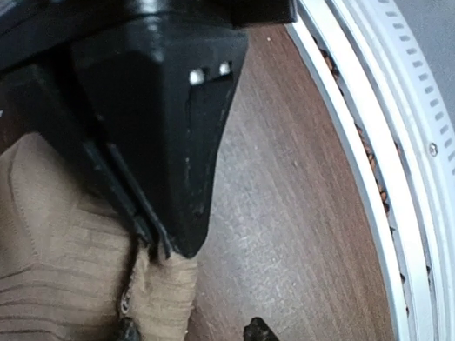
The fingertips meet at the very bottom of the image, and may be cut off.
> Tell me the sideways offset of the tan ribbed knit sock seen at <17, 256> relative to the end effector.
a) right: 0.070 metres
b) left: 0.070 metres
b) left: 0.070 metres
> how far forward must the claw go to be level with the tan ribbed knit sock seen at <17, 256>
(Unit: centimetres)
1.7 centimetres
